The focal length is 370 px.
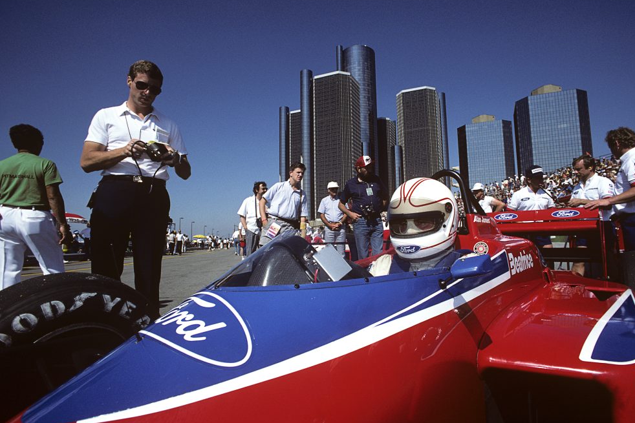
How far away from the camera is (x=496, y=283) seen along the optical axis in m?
1.89

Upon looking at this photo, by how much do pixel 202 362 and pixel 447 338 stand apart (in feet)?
2.85

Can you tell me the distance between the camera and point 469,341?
1.48 m

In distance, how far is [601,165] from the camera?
2194cm

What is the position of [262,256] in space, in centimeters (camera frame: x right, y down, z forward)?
(-24, 19, 161)

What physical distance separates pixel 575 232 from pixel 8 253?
17.3 ft

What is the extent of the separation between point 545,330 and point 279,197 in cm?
398

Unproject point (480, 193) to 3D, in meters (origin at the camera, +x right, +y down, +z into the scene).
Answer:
(3.77, -0.42, 8.60)

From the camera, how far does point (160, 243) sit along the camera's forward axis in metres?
2.52

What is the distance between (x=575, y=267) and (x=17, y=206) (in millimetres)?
7084

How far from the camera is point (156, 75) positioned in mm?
2437

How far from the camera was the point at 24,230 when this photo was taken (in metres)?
2.95

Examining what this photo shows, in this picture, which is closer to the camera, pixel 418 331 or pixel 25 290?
pixel 418 331

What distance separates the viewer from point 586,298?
2.11 metres

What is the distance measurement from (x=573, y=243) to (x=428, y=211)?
514cm

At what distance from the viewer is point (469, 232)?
2.72 meters

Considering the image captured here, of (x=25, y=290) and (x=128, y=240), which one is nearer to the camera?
(x=25, y=290)

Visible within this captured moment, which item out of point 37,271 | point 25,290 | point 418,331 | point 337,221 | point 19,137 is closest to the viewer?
point 418,331

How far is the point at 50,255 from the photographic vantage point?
10.0ft

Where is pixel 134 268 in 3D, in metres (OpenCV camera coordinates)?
(-1.19, 0.37, 2.43)

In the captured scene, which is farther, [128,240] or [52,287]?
[128,240]

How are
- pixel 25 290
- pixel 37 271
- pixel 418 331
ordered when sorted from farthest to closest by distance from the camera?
pixel 37 271 > pixel 25 290 > pixel 418 331

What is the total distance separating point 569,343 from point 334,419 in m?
1.05
